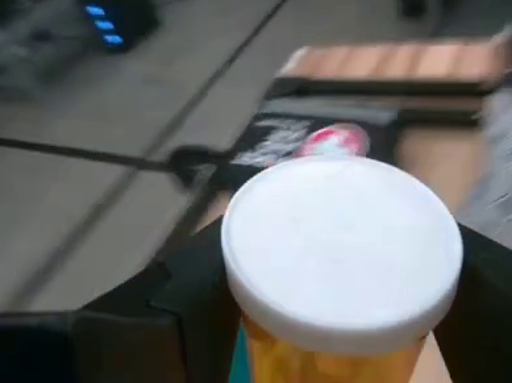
For my lab report, what is the width of the white cap? Measure in centimetres. Number only.

4

Find the depth of the white cap. Measure in centimetres. Number only.

8

